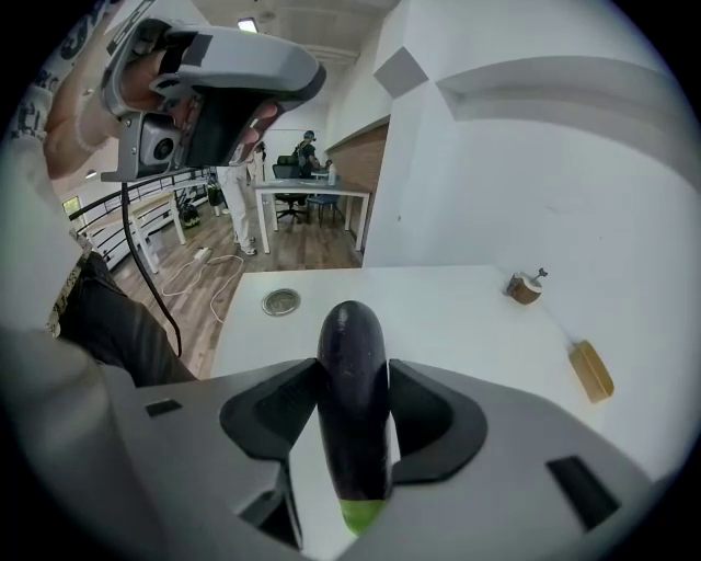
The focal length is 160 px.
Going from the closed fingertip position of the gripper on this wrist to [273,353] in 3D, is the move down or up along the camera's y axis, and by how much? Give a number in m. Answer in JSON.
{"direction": "down", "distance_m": 0.053}

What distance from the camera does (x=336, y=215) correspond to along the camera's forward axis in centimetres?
345.1

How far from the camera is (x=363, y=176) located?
2.048 m

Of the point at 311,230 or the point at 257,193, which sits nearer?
the point at 257,193

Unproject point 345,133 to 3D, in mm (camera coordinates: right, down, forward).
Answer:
(-145, -2392, 2198)

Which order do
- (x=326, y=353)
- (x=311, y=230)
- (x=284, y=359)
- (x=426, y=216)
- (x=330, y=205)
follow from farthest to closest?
1. (x=330, y=205)
2. (x=311, y=230)
3. (x=426, y=216)
4. (x=284, y=359)
5. (x=326, y=353)

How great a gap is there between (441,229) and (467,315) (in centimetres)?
65.0

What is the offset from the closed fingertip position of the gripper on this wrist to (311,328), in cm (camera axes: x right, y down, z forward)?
(-6.1, 2.7, 14.6)

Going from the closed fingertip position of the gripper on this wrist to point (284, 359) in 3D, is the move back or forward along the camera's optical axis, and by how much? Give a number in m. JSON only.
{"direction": "forward", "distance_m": 0.098}

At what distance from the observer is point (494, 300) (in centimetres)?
37.0

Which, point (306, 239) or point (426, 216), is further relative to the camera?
point (306, 239)

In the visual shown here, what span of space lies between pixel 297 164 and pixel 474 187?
3.512 meters

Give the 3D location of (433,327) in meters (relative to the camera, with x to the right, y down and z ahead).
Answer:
(0.147, 0.091, 0.284)

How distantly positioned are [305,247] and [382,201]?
1.446m

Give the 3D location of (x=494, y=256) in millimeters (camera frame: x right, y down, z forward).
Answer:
(560, -86, 541)

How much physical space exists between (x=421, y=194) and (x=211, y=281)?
6.553 ft

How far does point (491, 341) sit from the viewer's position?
0.266 meters

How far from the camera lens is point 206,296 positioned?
1.233m

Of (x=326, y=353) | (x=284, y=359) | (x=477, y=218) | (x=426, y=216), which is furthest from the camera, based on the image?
(x=426, y=216)

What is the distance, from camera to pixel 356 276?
1.221ft

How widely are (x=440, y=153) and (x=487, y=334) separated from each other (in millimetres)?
893

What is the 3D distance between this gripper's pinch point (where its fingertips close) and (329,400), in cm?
3.1

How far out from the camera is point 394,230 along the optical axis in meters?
0.966

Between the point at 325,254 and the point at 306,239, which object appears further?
the point at 306,239

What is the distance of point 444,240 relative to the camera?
810 millimetres

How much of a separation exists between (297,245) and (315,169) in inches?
97.16

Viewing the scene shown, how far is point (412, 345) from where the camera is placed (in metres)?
0.249
